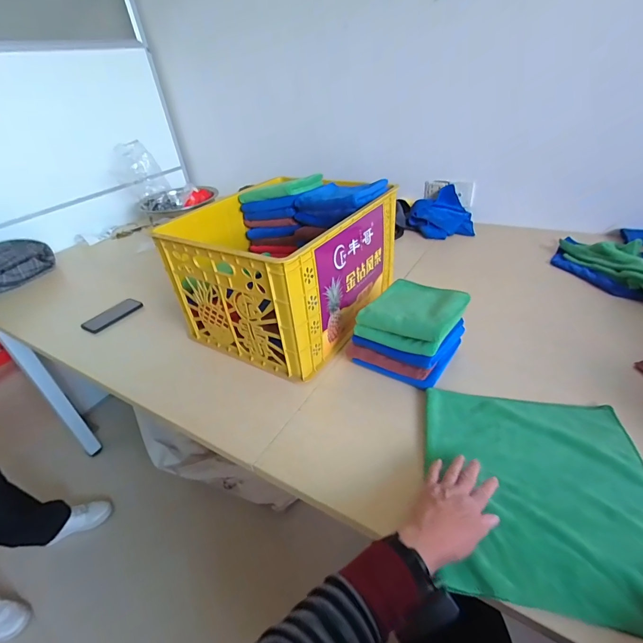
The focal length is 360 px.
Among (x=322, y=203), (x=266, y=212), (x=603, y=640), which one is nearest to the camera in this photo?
(x=603, y=640)

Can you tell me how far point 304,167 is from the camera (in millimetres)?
2264

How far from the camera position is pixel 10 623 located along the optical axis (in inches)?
44.28

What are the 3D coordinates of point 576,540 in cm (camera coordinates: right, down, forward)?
(33.2, 28.5, 47.2)

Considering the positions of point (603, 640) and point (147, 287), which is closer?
point (603, 640)

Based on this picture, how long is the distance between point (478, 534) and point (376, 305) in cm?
42.5

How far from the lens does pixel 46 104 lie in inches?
75.99

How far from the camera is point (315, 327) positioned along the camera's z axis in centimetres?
73.6

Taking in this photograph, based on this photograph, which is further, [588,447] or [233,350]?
[233,350]

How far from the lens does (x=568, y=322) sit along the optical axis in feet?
3.268

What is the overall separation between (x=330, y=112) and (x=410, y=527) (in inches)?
82.56

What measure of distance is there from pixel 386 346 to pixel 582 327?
62.2 cm

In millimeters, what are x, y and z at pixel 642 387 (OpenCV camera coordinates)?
(635, 130, 718)

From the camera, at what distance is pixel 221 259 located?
0.693 meters

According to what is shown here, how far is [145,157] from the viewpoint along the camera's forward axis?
156.4 centimetres

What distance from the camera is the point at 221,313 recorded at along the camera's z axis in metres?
0.798

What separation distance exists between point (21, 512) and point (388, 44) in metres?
2.406

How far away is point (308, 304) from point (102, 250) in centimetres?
150.7

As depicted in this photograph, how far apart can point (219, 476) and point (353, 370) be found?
82.6 centimetres

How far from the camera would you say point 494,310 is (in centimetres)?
115.7

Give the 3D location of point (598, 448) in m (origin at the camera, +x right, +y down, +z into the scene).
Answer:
(0.438, 0.200, 0.573)

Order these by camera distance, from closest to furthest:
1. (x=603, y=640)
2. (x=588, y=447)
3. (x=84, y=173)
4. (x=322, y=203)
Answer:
1. (x=603, y=640)
2. (x=588, y=447)
3. (x=322, y=203)
4. (x=84, y=173)

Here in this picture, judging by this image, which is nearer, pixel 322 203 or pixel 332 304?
pixel 332 304
